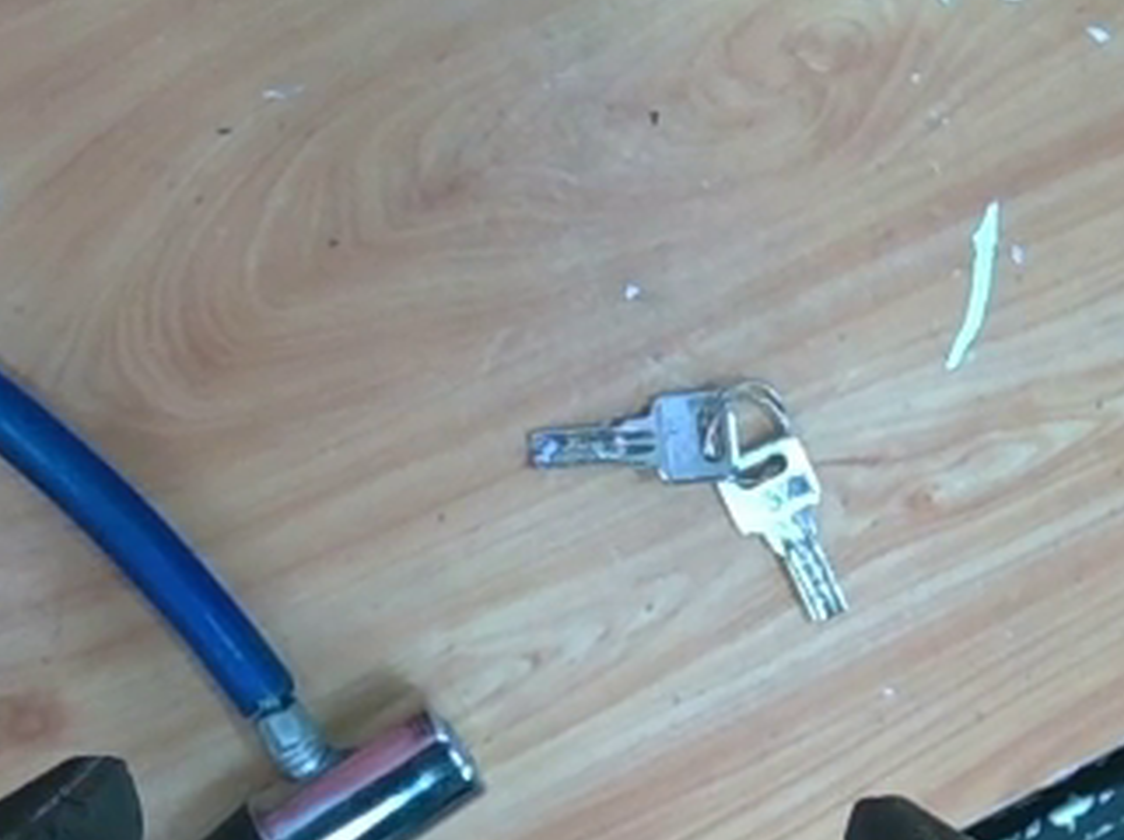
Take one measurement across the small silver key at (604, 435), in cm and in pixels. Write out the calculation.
Physical span ≈ 3.8 cm
Endpoints: (530, 435), (723, 435)
Span in the image = 723 - 530 = 193 px
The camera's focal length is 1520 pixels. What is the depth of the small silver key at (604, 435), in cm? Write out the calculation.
Depth = focal length * physical span / span in the image = 1520 * 3.8 / 193 = 29.9 cm
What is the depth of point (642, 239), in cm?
29.2
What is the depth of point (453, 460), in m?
0.294
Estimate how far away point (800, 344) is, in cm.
30.4
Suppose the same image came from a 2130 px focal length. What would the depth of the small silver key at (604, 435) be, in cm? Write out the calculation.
Depth = focal length * physical span / span in the image = 2130 * 3.8 / 193 = 41.9 cm
